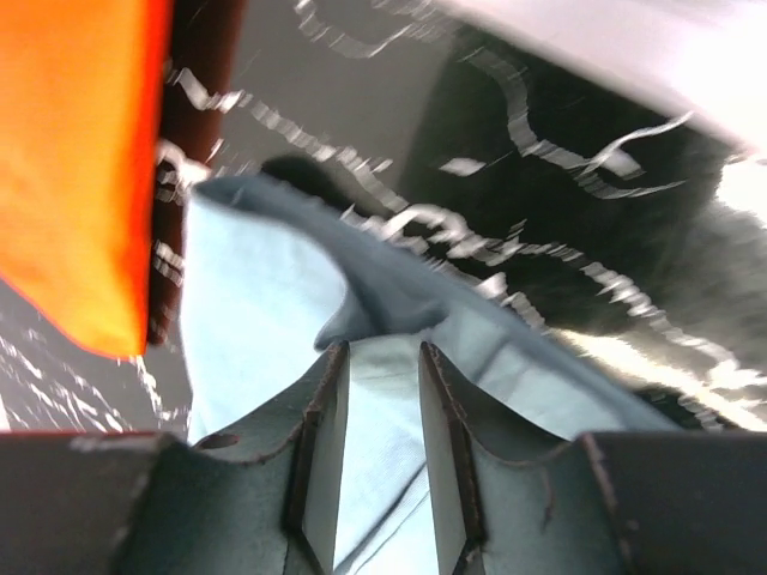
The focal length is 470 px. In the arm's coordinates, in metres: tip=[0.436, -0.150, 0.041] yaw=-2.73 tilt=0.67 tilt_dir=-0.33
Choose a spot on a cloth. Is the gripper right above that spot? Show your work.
Cloth: pixel (283, 282)
Going straight down, the gripper lands at: (411, 327)
Error right in the picture ≈ -0.051 m
Error up in the picture ≈ 0.009 m
Picture right, in the arm's axes = (cos(yaw), sin(yaw)) = (cos(-2.73), sin(-2.73)) = (-0.916, -0.400)
Picture up, in the arm's axes = (-sin(yaw), cos(yaw)) = (0.400, -0.916)
Move = error right × picture right + error up × picture up = -0.051 × (-0.916, -0.400) + 0.009 × (0.400, -0.916) = (0.050, 0.012) m
New position = tip + move = (0.436, -0.150) + (0.050, 0.012) = (0.486, -0.138) m
Length of the move = √(0.050² + 0.012²) = 0.051 m
Lined up (within 0.02 m)? 0.051 ≥ 0.02, so no
